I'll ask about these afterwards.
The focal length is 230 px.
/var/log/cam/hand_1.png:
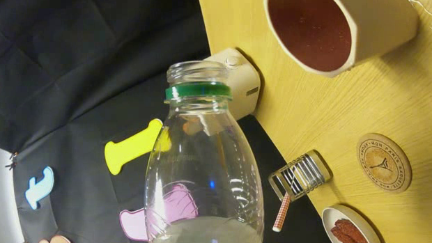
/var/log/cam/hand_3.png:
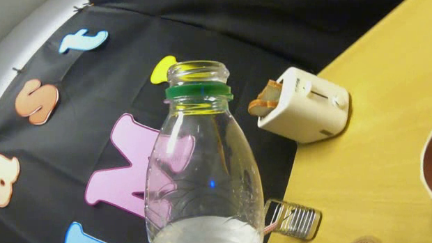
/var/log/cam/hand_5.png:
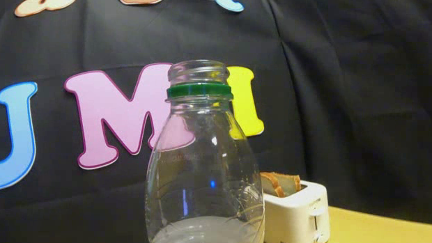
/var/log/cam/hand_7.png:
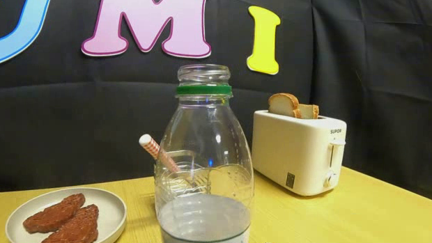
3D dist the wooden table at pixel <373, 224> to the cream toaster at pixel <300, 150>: 8 in
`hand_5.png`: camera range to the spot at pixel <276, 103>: 37 in
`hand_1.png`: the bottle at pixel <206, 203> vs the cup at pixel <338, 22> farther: The cup
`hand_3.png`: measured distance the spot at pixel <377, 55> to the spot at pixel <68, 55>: 47 in
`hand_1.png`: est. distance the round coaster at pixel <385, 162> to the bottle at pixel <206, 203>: 11 in
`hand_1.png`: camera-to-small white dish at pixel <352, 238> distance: 16 in
